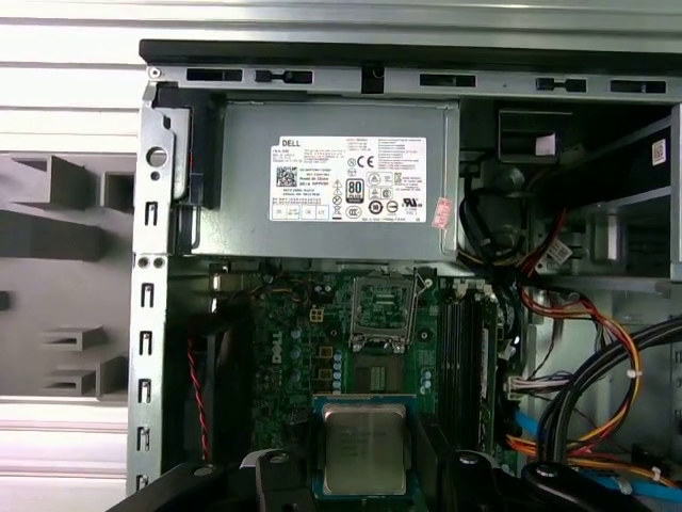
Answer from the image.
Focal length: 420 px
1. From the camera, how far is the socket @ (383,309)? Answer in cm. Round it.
Roughly 35 centimetres
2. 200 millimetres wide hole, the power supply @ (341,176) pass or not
Yes
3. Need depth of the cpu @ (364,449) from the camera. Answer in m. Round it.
Roughly 0.15 metres
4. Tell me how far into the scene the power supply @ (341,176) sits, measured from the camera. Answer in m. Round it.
Roughly 0.21 metres
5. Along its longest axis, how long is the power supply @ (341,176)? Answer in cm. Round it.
Roughly 12 centimetres
